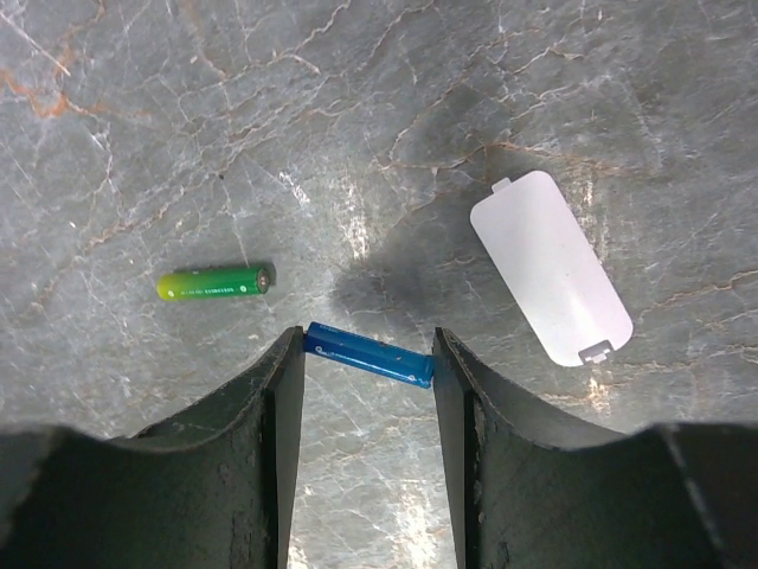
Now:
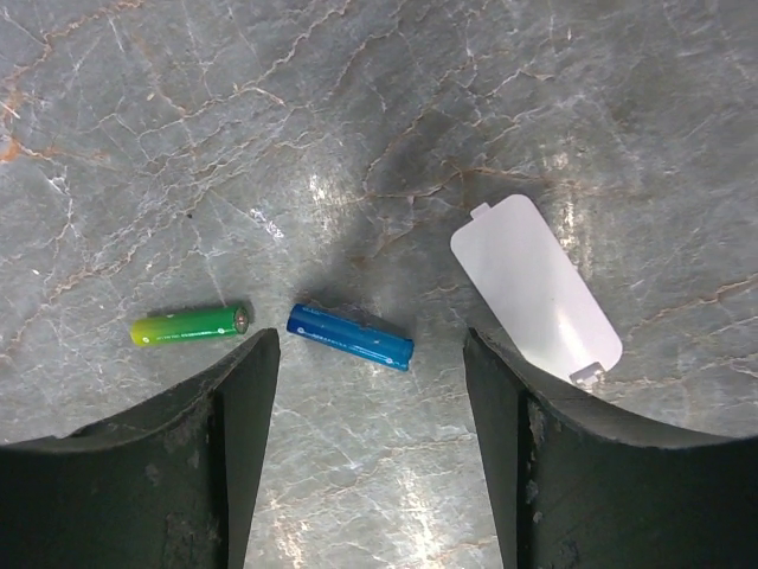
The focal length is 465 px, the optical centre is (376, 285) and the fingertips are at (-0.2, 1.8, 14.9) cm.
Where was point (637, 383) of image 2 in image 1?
[646, 367]
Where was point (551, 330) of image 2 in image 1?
[563, 307]
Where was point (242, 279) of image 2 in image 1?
[266, 241]
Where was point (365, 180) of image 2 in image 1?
[391, 150]
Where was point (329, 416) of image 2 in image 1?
[341, 382]
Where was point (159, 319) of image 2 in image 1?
[184, 275]
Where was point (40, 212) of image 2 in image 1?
[82, 167]
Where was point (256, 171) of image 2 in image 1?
[287, 136]
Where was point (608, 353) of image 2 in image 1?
[618, 333]
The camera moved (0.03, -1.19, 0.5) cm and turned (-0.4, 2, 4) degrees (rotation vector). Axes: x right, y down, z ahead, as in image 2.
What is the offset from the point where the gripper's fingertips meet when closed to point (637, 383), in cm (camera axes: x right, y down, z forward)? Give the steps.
In image 1: (646, 367)
Lens distortion: small
Corrected for the turn = (646, 367) rotated by (0.4, -2, -4) degrees = (629, 344)
Shift in y = 344 − 383 = -39 px
Pixels from centre = 344 − 285 = 59 px
Depth = (focal length × move down − pixels from centre × move ahead) / shift = (465 × (-1.19) − 59 × 0.5) / (-39) = (-553.35 − 29.5) / (-39) = -582.85 / (-39) = 14.9 cm
Right of the camera = (x − centre x) × depth / focal length = (637 − 376) × 14.9 / 465 = 8.4 cm
Down from the camera = (y − centre y) × depth / focal length = (383 − 285) × 14.9 / 465 = 3.1 cm
Offset = (right, down, depth) − fingertips = (8.4, 3.1, 14.9) − (-0.2, 1.8, 14.9) = (8.6, 1.3, 0.0) cm
Between the fingers? no
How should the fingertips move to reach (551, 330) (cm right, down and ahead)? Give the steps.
In image 1: (563, 307)
Lens distortion: small
Corrected for the turn = (563, 307) rotated by (0.4, -2, -4) degrees = (545, 291)
Shift in y = 291 − 330 = -39 px
Pixels from centre = 291 − 285 = 6 px
Depth = (focal length × move down − pixels from centre × move ahead) / shift = (465 × (-1.19) − 6 × 0.5) / (-39) = (-553.35 − 3) / (-39) = -556.35 / (-39) = 14.3 cm
Right of the camera = (x − centre x) × depth / focal length = (551 − 376) × 14.3 / 465 = 5.4 cm
Down from the camera = (y − centre y) × depth / focal length = (330 − 285) × 14.3 / 465 = 1.4 cm
Offset = (right, down, depth) − fingertips = (5.4, 1.4, 14.3) − (-0.2, 1.8, 14.9) = (5.6, -0.4, -0.6) cm
Between the fingers? no
